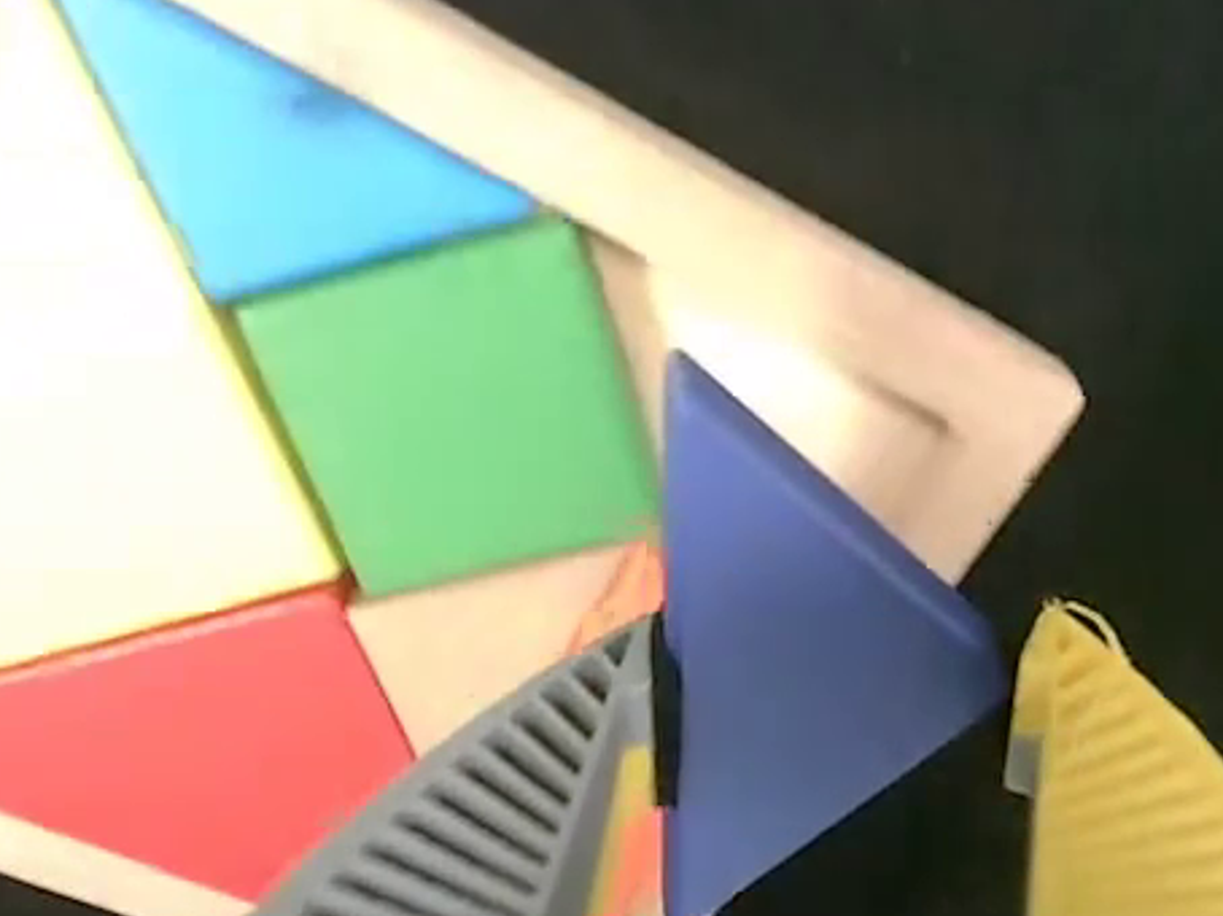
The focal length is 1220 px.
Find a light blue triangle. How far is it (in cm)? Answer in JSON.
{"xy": [251, 136], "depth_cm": 11.6}
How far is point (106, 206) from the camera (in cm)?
12.0
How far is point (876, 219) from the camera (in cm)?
12.6
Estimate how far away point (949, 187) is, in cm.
12.5
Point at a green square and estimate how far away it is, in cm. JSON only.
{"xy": [440, 400], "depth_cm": 12.8}
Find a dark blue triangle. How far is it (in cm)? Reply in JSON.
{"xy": [790, 629], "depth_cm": 12.6}
